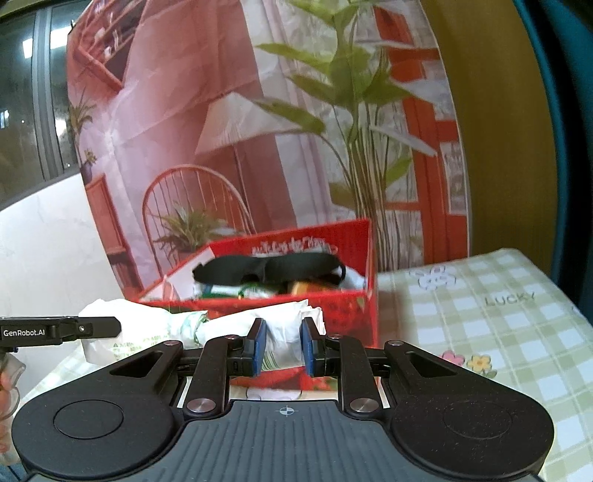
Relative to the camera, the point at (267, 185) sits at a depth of 63.7 centimeters.
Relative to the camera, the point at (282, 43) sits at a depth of 47.5 centimeters.
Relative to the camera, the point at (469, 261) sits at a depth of 46.6 centimeters.
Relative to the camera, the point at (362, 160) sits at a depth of 53.2 centimeters.
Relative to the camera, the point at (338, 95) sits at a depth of 49.2 centimeters.
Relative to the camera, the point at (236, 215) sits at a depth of 70.1 centimeters.
